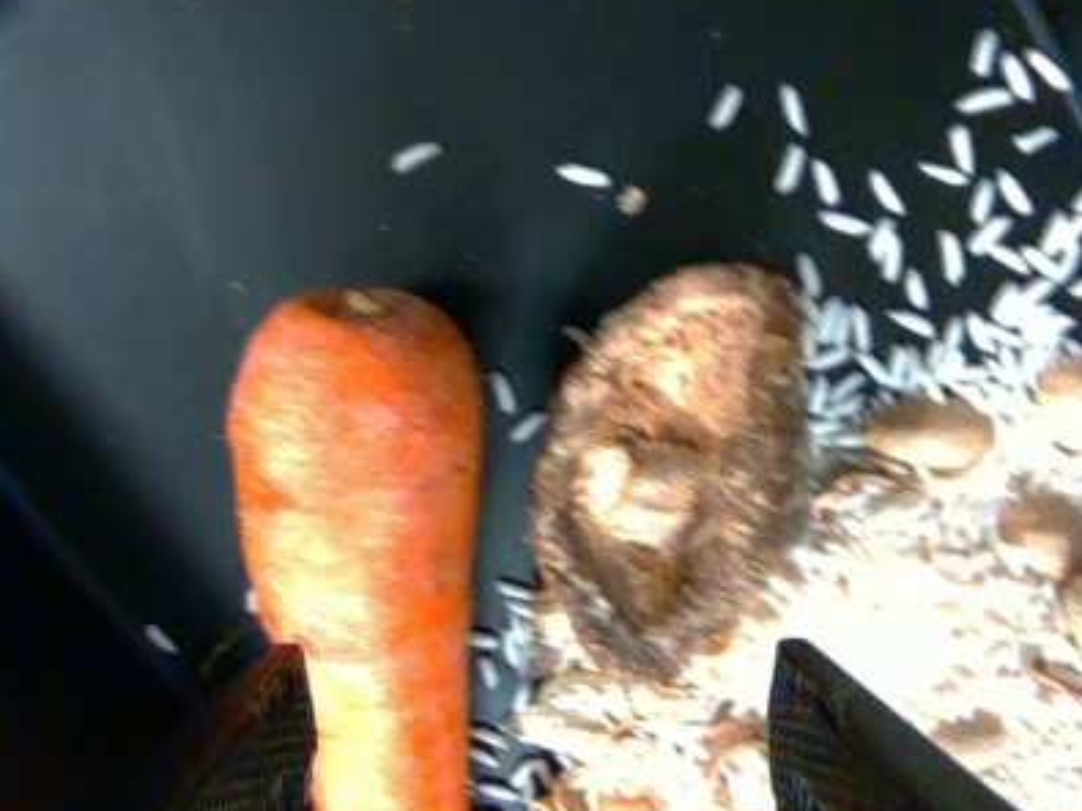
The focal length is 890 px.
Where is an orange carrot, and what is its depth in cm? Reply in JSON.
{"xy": [360, 538], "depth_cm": 10.7}
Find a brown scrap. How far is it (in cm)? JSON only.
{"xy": [669, 467], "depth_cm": 11.1}
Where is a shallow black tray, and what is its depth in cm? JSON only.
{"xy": [83, 209], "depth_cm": 13.3}
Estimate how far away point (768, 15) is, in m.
0.12
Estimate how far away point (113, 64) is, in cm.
12.7
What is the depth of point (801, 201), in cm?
12.7
